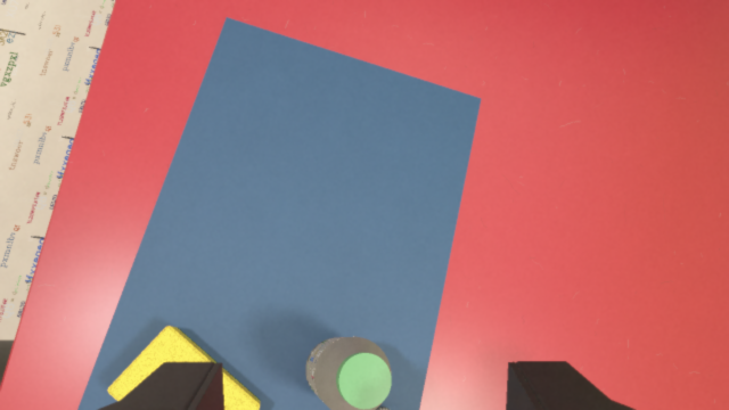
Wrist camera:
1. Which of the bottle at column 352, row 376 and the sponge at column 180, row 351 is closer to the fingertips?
The bottle
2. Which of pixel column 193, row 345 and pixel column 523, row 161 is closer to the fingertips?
Pixel column 193, row 345
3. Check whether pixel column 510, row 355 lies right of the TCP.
Yes
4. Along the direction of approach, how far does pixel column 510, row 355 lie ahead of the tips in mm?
340 mm
